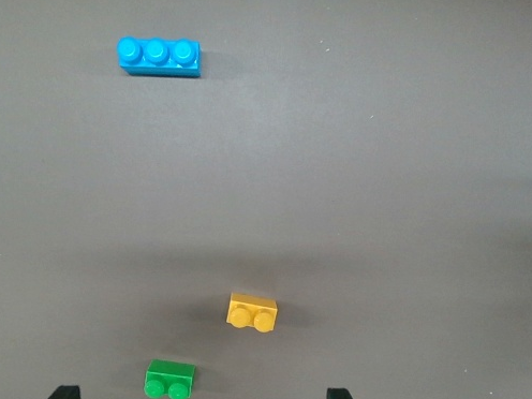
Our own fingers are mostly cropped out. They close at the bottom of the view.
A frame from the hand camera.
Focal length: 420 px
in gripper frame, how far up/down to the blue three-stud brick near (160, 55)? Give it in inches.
10in up
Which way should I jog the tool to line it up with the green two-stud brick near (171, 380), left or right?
left
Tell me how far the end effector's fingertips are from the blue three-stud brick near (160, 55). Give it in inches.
17in
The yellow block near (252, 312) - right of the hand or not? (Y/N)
Y
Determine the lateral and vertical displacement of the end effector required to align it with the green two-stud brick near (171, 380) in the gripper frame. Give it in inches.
3in left and 6in down
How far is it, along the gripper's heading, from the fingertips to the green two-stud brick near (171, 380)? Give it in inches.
15in
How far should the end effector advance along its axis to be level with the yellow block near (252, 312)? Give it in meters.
0.37m
